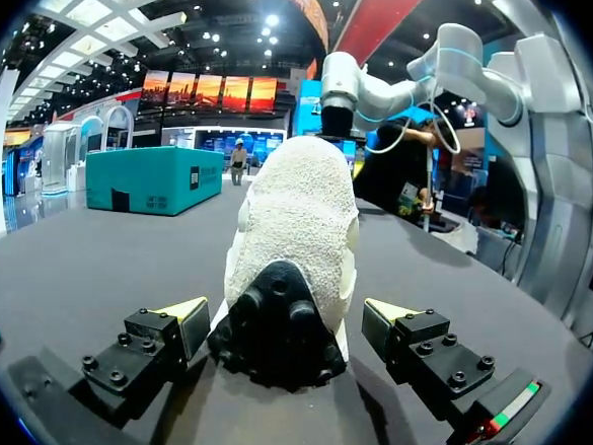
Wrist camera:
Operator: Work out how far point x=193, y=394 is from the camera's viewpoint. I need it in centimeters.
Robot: approx. 7.6 centimeters
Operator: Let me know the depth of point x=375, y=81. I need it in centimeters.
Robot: approx. 46.7 centimeters
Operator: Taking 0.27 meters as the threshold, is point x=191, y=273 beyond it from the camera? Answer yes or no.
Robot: no
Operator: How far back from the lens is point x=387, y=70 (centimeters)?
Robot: approx. 400.0 centimeters
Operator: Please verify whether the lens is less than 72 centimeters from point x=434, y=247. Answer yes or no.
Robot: yes
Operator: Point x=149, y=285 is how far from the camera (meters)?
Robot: approx. 0.163 meters
